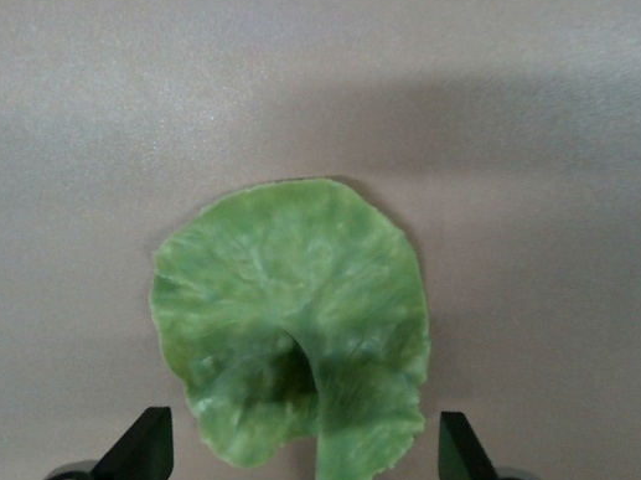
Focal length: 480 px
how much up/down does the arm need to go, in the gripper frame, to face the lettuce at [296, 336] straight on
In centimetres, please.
Up 2.8 cm
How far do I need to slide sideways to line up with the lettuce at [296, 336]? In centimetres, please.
Left 0.5 cm
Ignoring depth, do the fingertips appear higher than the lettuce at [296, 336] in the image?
No
